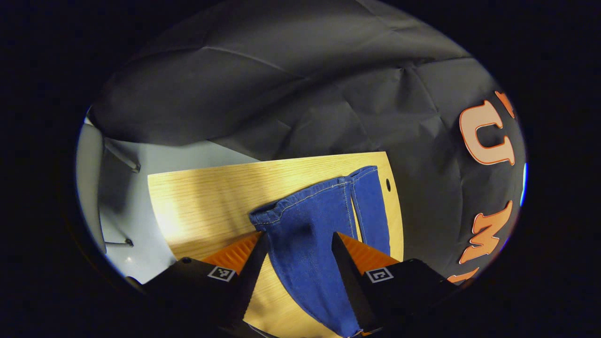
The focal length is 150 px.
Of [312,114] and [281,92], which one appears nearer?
[281,92]

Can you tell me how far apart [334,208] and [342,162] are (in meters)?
0.123

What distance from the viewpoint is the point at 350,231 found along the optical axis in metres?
0.266

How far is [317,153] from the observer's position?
85.4 cm

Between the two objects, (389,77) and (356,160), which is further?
(389,77)

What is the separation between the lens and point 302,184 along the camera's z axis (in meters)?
0.222

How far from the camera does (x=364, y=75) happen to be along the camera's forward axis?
0.486m

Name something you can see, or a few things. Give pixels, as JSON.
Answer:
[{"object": "floor", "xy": [131, 220]}]

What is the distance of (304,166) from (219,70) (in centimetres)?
36.7

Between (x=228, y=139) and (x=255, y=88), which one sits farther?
(x=228, y=139)

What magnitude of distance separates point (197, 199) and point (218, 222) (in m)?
0.034

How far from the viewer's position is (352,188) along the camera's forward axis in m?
0.312

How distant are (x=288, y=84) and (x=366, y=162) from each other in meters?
0.393

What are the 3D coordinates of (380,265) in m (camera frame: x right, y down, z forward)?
(0.053, 0.073, 0.075)

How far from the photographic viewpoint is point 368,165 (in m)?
0.427

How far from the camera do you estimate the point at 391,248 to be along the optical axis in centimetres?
48.1

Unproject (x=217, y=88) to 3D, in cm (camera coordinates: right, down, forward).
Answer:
(-25.6, -28.4, 33.0)

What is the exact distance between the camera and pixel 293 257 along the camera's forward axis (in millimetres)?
165
